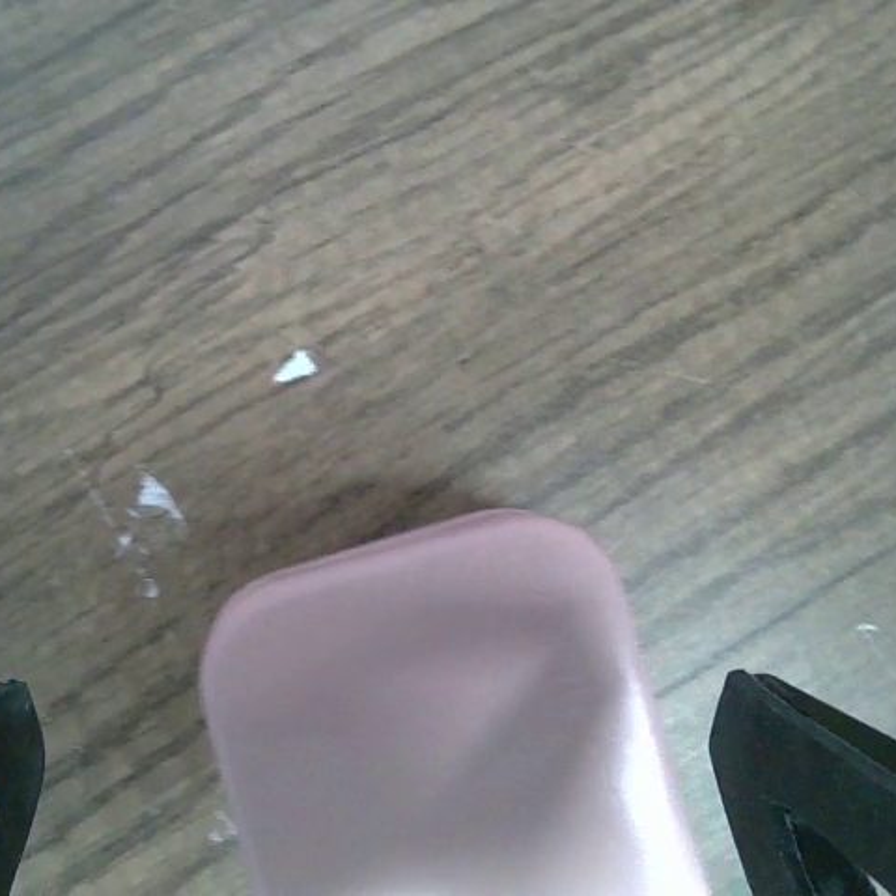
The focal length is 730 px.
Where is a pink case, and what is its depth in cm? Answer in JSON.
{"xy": [430, 700], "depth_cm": 11.0}
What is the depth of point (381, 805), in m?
0.11
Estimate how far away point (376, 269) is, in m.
0.15
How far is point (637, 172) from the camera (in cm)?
15.3
